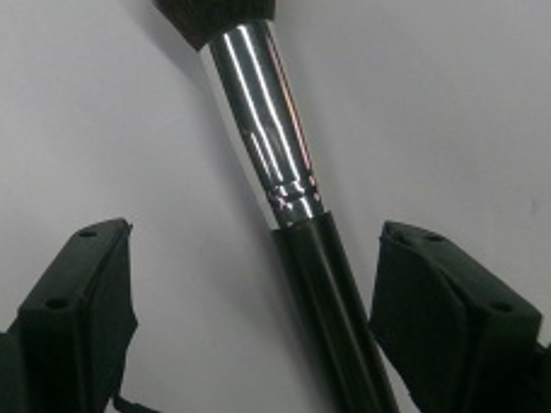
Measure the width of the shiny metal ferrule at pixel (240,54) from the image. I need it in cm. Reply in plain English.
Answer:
The estimated width of the shiny metal ferrule at pixel (240,54) is 1.8 centimeters.
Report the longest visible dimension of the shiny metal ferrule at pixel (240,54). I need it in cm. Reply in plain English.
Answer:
Based on the photo, the length of the shiny metal ferrule at pixel (240,54) is estimated at 5.0 centimeters.
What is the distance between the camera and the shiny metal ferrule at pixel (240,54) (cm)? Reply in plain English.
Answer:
Looking through the camera, the shiny metal ferrule at pixel (240,54) is about 12.7 centimeters away.
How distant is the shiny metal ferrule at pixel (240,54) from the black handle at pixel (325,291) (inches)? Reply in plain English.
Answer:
distance from the black handle at pixel (325,291) to the shiny metal ferrule at pixel (240,54) is roughly 2.4 inches
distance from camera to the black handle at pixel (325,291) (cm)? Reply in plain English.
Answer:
Looking through the camera, the black handle at pixel (325,291) is about 13.3 centimeters away.
